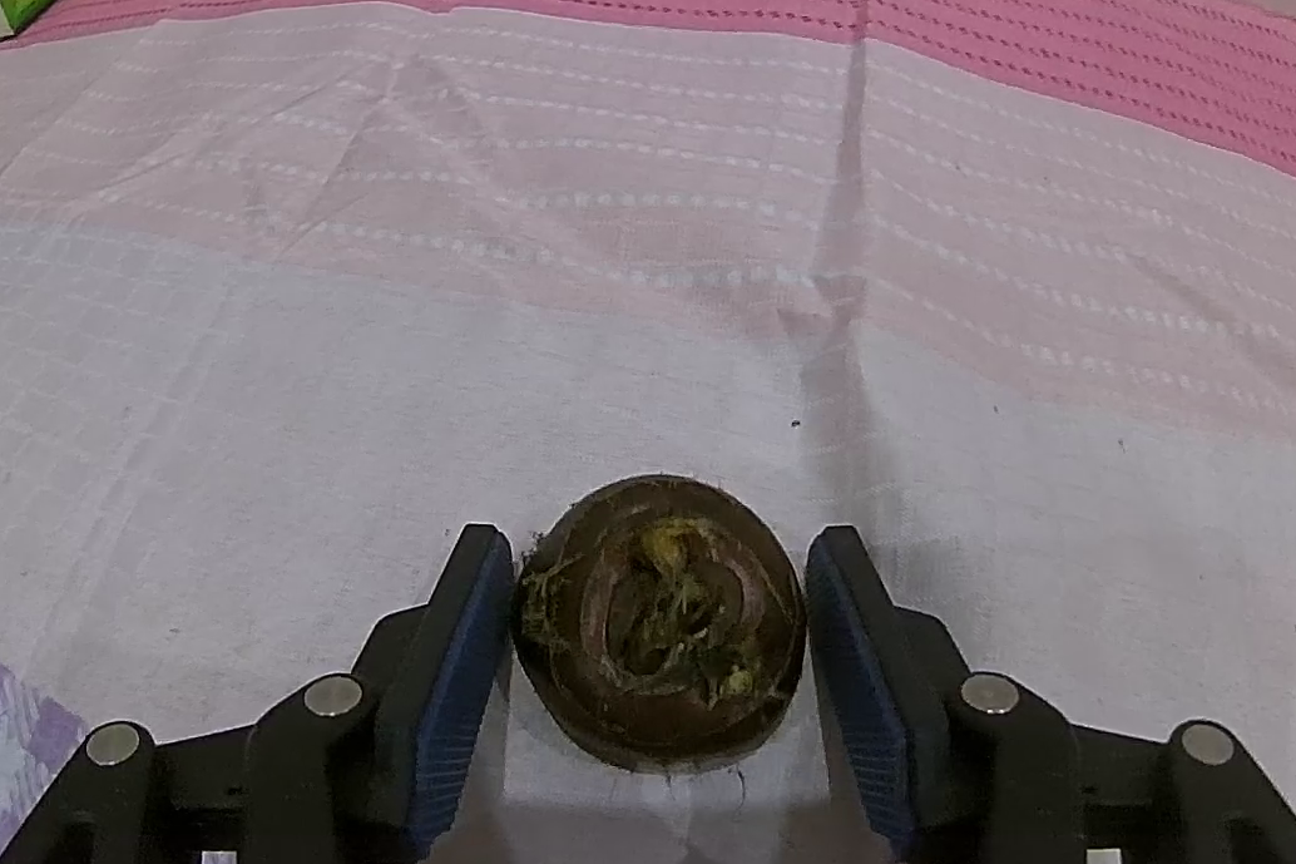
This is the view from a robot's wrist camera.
Operator: Checking: how far is the dark brown round fruit from my camera right now? Roughly is fine.
Robot: around 0.10 metres
Operator: Would the dark brown round fruit make it through a 0.07 metres-wide passage? True or false?
Robot: true
